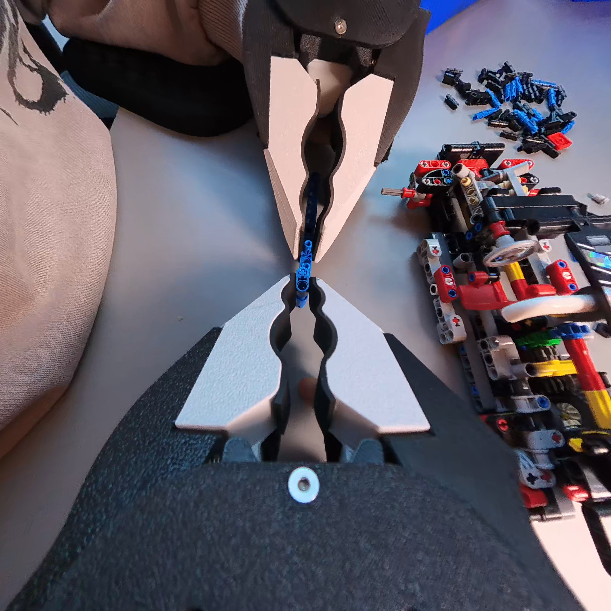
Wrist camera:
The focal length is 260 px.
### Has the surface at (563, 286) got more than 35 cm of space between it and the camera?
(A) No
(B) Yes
A

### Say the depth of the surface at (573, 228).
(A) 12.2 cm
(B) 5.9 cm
A

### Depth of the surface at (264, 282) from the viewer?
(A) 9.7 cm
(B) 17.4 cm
B

